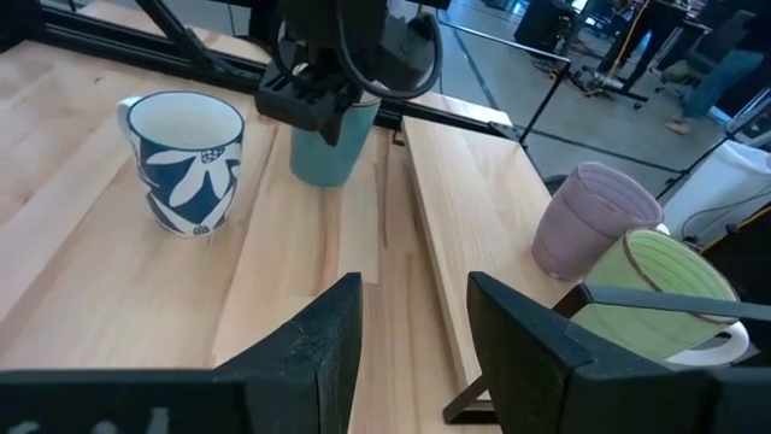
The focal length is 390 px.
Query: If a scanner moves across this frame left to right, which of the green mug at x=659, y=257 or the teal mug at x=322, y=163 gets scanned earlier?
Result: the teal mug
Query: Numbering them 1 and 2 from the left in this photo, which gets number 1, the teal mug at x=322, y=163 or the lilac mug at x=604, y=205?
Result: the teal mug
Query: Which sideways nudge to the green mug at x=659, y=257 is the risky one with the white patterned mug at x=181, y=125 nearby, left or right from the camera's view?
Result: left
Query: With y measured downward from the top of the image, whose center has the lower y number, the white patterned mug at x=181, y=125 or the green mug at x=659, y=257?
Result: the white patterned mug
Query: Making a two-panel strip of the white patterned mug at x=181, y=125 and the lilac mug at x=604, y=205 arranged as they are in the photo, which panel goes on the right, the lilac mug at x=604, y=205 or the white patterned mug at x=181, y=125?
Result: the lilac mug
